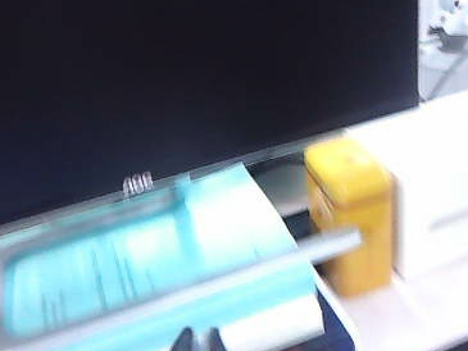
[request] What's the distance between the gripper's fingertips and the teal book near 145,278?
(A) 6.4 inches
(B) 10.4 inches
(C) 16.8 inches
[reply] (C)
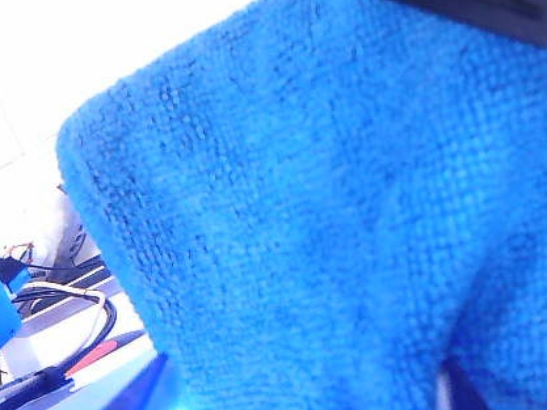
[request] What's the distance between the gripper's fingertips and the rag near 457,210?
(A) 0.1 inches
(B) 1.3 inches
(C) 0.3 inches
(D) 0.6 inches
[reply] (B)
